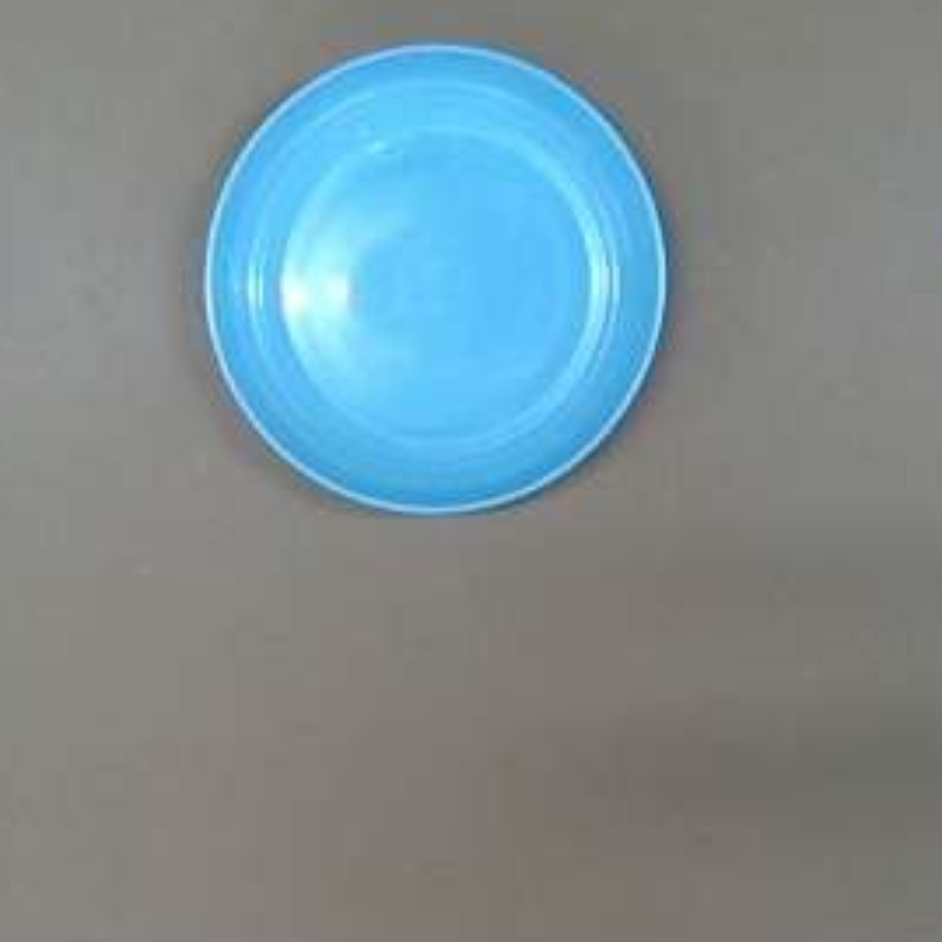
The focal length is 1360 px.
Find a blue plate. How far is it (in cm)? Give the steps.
Location: (432, 274)
Endpoints: (435, 47), (435, 513)
Size in the image = 513 − 47 = 466 px
Actual size ≈ 19.9 cm
Depth = focal length × actual size / size in the image = 1360 × 19.9 / 466 = 58.1 cm
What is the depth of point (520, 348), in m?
0.609
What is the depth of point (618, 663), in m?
0.633
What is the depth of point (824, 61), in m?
0.596
